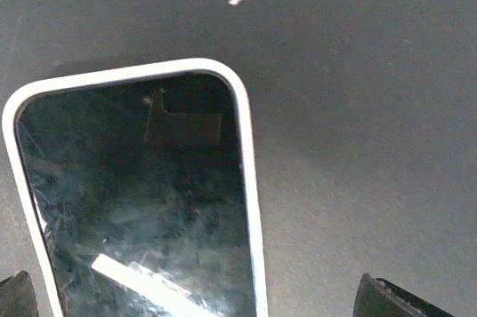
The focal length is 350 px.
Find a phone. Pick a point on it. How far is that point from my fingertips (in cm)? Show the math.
Where the fingertips would meet: at (195, 296), depth ≈ 9.6 cm
Phone: at (132, 159), depth ≈ 11.7 cm
Ahead = object depth − fingertip depth = 11.7 − 9.6 = 2.1 cm
Right of the fingertips ≈ -2.1 cm
Down from the fingertips ≈ -3.9 cm
Distance = √(ahead² + right² + down²) = √(2.1² + (-2.1)² + (-3.9)²) = 4.9 cm
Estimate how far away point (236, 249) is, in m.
0.129
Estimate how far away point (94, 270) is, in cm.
12.8
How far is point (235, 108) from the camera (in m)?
0.115
